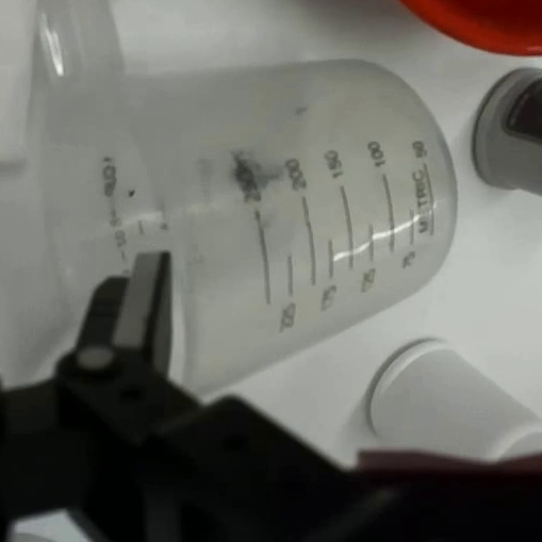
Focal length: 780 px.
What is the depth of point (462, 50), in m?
0.264
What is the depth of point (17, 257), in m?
0.215
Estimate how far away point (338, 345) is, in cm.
28.0
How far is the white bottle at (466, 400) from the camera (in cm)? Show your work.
Real size ≈ 5.6 cm
Edges: (369, 389), (527, 408)
Size in pixels = √((527 − 369)² + (408 − 389)²) = 159 px
Distance from the camera = focal length × real size / size in pixels = 780 × 5.6 / 159 = 27.5 cm
